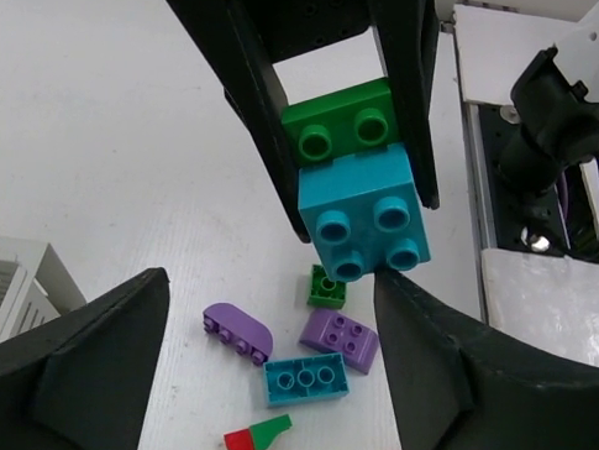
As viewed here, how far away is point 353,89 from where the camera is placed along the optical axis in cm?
13.6

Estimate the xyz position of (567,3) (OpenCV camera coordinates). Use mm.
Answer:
(379, -314, 687)

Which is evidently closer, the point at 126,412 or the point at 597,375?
the point at 597,375

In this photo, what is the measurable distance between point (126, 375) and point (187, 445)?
28.2 centimetres

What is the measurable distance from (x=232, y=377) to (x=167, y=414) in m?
0.057

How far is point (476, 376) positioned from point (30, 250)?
285mm

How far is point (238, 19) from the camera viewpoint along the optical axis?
132mm

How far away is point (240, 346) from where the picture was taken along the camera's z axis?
0.385 meters

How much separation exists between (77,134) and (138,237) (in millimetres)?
144

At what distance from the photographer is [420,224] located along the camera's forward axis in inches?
5.19

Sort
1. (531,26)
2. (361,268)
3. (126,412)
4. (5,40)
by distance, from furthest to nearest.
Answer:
1. (531,26)
2. (5,40)
3. (361,268)
4. (126,412)

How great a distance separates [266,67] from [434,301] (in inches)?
3.29

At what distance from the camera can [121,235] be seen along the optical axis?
44.2 centimetres

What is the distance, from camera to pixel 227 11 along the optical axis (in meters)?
0.125

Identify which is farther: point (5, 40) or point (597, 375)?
point (5, 40)

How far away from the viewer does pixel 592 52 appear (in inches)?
15.11

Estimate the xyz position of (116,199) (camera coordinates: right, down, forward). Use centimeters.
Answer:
(-17.6, -2.4, 46.1)

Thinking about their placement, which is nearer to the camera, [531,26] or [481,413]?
[481,413]

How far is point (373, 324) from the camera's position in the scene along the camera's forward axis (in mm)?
430

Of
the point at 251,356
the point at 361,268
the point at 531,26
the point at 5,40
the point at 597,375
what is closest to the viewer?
the point at 597,375

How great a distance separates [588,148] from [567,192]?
11.1 centimetres

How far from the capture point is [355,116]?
134mm

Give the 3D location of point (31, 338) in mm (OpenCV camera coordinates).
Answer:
(-51, 22, 90)
